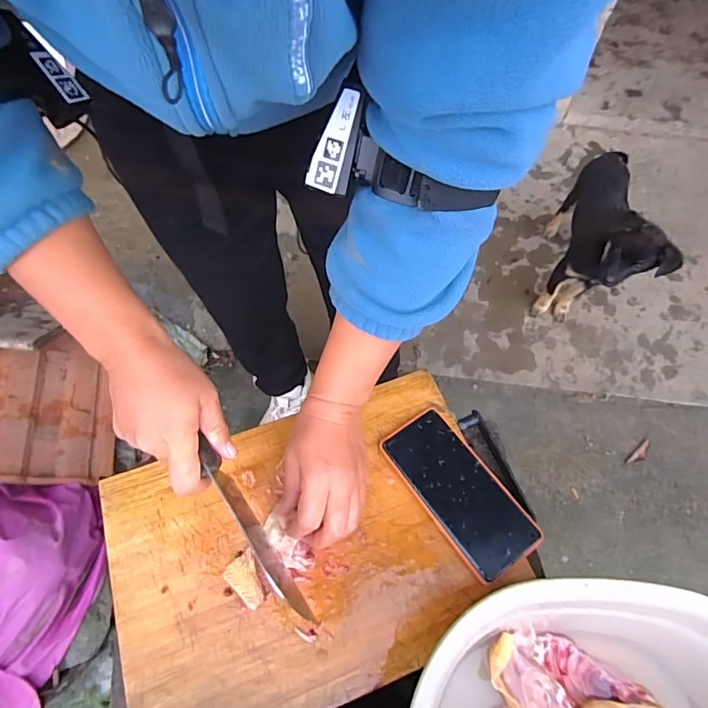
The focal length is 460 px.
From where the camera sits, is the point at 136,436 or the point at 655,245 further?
the point at 655,245

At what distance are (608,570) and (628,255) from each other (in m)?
0.642

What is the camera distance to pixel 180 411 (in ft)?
1.099

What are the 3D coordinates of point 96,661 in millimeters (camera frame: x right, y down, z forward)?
(-465, 555, 803)

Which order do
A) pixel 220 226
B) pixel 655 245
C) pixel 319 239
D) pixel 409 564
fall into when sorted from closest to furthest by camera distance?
pixel 409 564 < pixel 220 226 < pixel 319 239 < pixel 655 245

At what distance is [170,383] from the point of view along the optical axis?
33.7cm

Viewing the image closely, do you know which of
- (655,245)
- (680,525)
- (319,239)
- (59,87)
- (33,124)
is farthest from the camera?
(680,525)

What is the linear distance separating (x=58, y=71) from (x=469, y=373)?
1.022 meters

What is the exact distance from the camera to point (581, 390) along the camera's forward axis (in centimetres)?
115.9

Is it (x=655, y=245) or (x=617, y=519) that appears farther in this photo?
(x=617, y=519)

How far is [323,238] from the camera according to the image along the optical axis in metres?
0.580

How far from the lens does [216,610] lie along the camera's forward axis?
1.291ft

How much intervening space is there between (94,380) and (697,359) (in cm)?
146.9

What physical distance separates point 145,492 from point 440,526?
28.6cm

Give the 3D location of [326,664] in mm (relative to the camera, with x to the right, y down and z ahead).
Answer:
(-24, 261, 379)

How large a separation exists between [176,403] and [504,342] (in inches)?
41.29

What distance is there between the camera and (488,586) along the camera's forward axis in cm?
40.7

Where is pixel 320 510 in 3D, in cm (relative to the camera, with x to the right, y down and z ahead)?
(-2.8, 12.6, 36.5)

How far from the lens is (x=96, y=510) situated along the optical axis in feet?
2.818

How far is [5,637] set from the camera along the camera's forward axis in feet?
2.344

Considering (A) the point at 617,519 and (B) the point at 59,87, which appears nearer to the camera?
(B) the point at 59,87

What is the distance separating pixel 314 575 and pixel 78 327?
0.934 feet

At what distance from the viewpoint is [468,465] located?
455 millimetres
